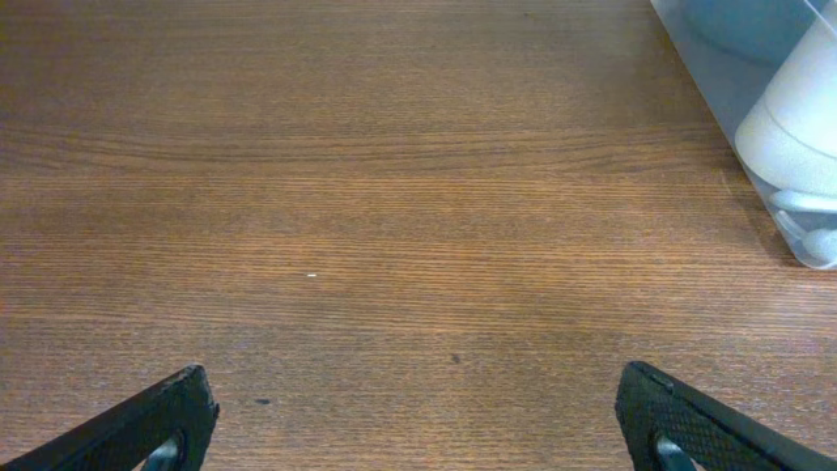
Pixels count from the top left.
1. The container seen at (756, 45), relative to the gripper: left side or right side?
right
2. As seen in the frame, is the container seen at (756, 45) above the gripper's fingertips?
yes
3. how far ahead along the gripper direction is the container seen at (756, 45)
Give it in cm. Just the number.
17.8
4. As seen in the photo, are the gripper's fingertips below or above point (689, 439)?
above
